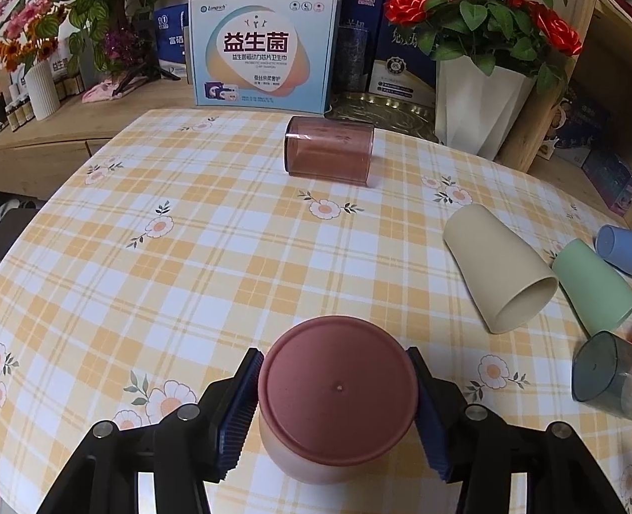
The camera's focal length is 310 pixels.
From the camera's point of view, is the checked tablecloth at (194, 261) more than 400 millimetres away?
no

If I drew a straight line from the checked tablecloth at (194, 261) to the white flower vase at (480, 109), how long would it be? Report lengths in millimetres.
444

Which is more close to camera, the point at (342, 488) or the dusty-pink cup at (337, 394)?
dusty-pink cup at (337, 394)

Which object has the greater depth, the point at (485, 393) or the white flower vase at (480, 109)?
white flower vase at (480, 109)

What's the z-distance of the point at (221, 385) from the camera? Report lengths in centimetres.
9.0

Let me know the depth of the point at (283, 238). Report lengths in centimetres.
27.7

